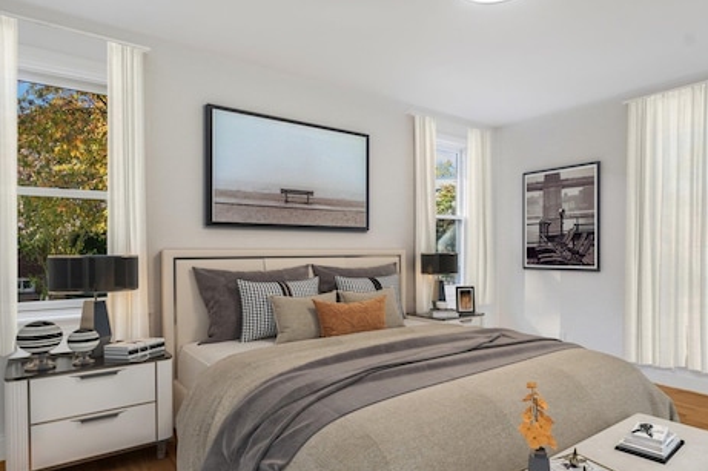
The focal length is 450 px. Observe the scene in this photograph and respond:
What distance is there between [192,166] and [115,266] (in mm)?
1021

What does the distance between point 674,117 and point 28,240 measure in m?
4.96

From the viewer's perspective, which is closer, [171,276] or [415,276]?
[171,276]

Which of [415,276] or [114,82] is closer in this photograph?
[114,82]

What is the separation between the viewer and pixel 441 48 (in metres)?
3.28

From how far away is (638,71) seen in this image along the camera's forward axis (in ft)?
12.4

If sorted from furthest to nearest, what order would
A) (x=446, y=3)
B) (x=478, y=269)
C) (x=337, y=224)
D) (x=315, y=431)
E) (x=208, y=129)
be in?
(x=478, y=269) → (x=337, y=224) → (x=208, y=129) → (x=446, y=3) → (x=315, y=431)

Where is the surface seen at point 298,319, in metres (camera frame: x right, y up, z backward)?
(-0.34, -0.52, -2.71)

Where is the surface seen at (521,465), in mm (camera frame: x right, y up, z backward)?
(592, -821, -1594)

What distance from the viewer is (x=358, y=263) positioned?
12.5ft

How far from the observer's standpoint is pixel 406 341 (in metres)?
2.40

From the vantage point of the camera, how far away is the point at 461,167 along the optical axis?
512 cm

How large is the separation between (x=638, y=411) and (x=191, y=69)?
336 centimetres

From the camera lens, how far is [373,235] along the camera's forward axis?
13.8 ft

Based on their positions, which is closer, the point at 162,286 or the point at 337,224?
the point at 162,286

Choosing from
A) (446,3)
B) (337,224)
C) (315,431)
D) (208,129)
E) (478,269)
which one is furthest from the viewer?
(478,269)

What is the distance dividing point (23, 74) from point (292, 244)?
2056mm

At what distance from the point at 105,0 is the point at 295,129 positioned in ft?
4.95

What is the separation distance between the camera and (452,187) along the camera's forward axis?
5.09 m

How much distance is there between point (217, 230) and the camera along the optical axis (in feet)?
10.7

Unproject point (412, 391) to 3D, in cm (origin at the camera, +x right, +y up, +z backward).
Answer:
(22, -61, -172)

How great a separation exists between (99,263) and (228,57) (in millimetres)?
1829

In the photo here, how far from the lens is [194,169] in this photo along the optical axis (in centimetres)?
317
